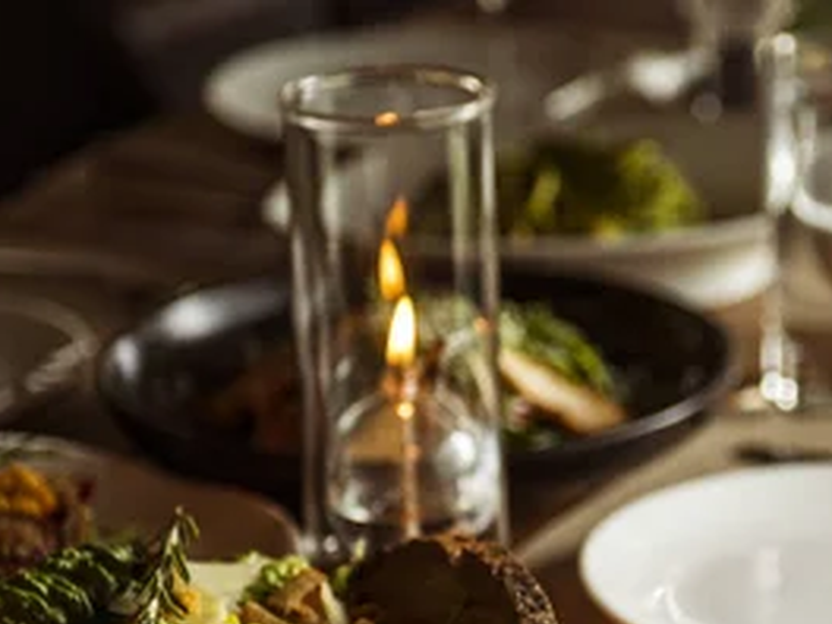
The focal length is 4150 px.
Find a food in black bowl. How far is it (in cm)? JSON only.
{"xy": [546, 345], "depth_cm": 186.1}
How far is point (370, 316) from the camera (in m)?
1.667
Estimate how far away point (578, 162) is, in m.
2.104
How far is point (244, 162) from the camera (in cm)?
237.2
